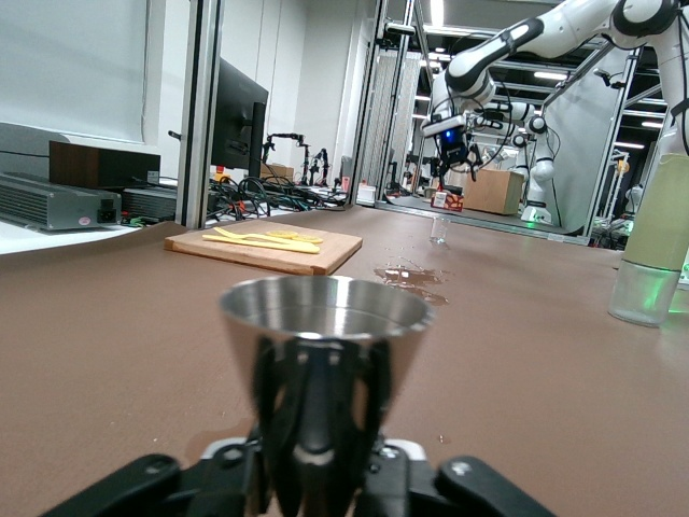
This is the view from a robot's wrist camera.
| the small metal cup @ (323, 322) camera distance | 14.1 centimetres |
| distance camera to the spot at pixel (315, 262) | 57.7 centimetres |
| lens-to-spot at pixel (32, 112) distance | 218.7 centimetres |
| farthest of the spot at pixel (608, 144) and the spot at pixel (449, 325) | the spot at pixel (608, 144) |
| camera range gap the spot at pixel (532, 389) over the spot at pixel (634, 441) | 5.4 centimetres |
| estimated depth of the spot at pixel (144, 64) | 288.0 centimetres |
